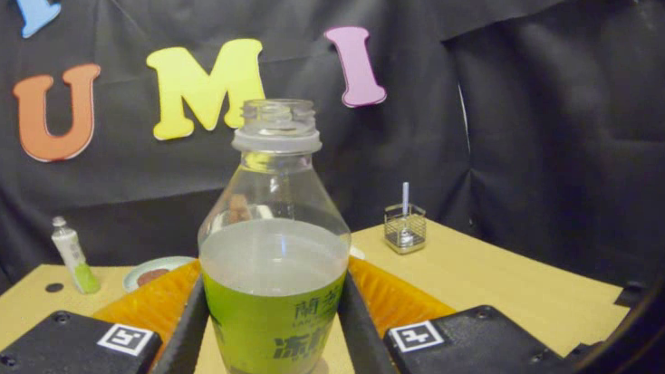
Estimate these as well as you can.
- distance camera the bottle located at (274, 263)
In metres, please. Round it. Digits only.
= 0.10
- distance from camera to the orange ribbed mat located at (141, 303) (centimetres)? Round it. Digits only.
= 9
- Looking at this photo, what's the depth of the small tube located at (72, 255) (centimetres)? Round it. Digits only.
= 38
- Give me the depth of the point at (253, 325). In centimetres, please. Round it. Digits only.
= 11
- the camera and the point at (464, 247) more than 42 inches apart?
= No
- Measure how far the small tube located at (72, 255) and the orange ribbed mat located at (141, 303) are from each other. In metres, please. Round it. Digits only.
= 0.52
